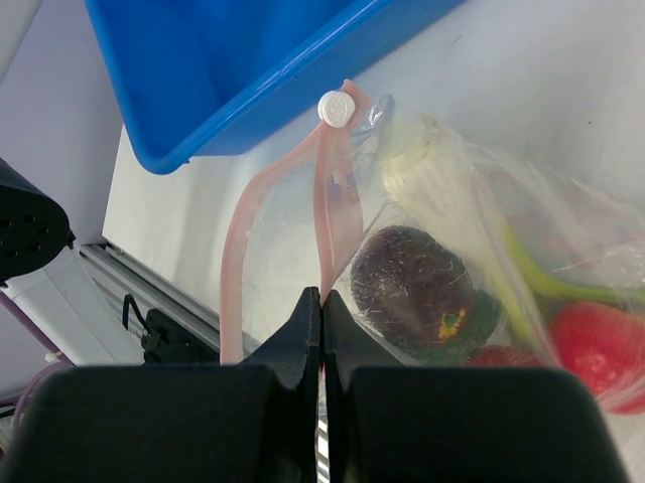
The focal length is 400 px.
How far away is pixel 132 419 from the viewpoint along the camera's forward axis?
32 millimetres

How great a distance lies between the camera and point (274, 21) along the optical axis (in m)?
0.463

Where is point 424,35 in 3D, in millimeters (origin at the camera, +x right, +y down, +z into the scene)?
(96, -205, 381)

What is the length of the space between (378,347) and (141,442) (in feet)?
0.213

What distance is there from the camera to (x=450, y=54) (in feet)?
1.216

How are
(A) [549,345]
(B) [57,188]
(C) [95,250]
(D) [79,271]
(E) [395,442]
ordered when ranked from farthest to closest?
(C) [95,250] → (B) [57,188] → (D) [79,271] → (A) [549,345] → (E) [395,442]

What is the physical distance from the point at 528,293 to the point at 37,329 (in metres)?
0.409

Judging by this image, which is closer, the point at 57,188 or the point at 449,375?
the point at 449,375

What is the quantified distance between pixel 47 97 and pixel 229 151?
0.318 metres

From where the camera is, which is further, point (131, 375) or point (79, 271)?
point (79, 271)

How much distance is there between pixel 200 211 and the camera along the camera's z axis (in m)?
0.545

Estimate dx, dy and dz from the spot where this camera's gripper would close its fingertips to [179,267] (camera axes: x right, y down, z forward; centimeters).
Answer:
(-21.1, 1.2, 42.3)

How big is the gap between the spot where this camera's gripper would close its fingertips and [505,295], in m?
0.214

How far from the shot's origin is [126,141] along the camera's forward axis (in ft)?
2.020

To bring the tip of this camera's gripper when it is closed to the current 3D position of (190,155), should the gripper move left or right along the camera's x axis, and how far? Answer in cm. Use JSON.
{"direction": "left", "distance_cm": 12.9}

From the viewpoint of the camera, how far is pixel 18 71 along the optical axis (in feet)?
1.690

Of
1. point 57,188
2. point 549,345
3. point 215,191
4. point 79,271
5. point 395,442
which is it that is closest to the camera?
point 395,442

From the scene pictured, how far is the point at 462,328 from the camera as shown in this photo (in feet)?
0.995

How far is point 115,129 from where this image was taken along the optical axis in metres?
0.655

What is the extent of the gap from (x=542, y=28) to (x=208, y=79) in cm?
38.4

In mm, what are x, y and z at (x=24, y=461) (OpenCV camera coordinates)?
(-23, 16, 30)

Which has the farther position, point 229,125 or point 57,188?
point 57,188

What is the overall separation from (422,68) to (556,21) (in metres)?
0.115

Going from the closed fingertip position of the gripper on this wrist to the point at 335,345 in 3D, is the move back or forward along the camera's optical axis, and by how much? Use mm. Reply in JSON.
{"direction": "back", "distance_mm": 59}

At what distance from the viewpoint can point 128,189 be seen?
621 millimetres

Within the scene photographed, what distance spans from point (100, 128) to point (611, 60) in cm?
67.8

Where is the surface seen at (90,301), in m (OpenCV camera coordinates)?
(-0.217, 0.051, 0.360)
